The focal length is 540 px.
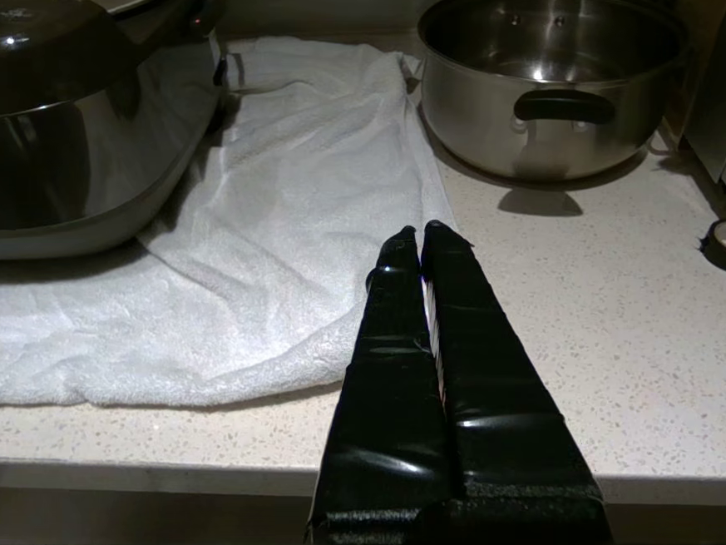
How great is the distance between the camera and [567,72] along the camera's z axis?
2.023 ft

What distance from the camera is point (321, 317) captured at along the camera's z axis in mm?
400

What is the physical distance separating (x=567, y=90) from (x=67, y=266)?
0.432 meters

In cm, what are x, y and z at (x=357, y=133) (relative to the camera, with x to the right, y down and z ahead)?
(-0.8, -15.2, 58.9)

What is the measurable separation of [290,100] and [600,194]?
36.6cm

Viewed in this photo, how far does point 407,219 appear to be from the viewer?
0.475 meters

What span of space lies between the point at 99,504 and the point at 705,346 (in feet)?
1.447

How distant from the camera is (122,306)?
1.388 ft

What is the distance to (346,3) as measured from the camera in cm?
71.4

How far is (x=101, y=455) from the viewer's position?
35.0 centimetres

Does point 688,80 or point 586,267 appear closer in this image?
point 586,267

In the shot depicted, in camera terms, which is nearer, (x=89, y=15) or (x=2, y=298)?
(x=89, y=15)

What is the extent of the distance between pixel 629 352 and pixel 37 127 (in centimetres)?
42.5

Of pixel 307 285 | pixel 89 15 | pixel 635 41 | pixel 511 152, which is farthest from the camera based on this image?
pixel 635 41

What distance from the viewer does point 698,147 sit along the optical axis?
1.699 feet

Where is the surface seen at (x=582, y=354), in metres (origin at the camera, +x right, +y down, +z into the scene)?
(0.155, 0.059, 0.376)

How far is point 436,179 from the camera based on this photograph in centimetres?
52.4

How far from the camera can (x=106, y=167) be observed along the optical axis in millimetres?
379

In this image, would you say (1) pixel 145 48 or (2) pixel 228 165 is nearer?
(1) pixel 145 48

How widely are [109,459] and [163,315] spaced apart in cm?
10.9

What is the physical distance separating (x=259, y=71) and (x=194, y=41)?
0.686ft

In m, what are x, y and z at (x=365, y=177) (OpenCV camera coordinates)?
(0.001, -0.093, 0.530)

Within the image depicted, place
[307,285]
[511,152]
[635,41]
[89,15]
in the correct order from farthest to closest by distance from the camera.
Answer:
1. [635,41]
2. [511,152]
3. [307,285]
4. [89,15]
